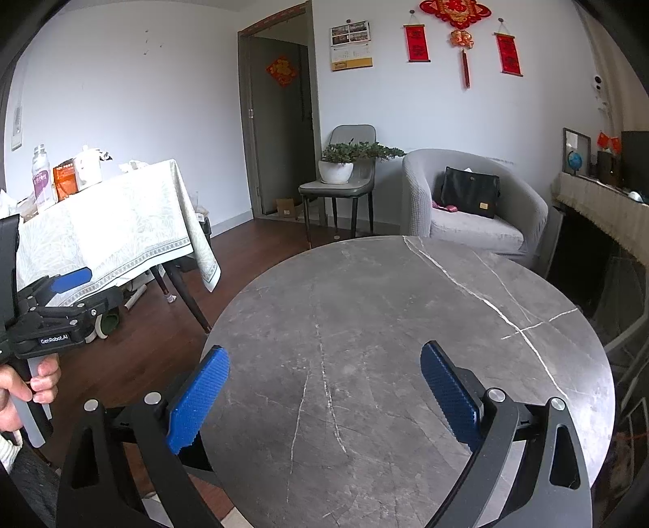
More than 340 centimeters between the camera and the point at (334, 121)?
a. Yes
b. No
b
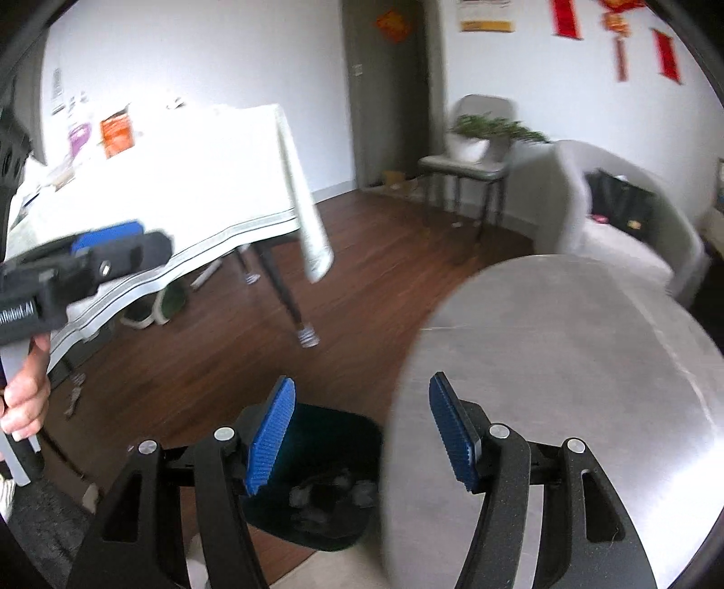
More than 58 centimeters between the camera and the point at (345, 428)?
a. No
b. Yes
a
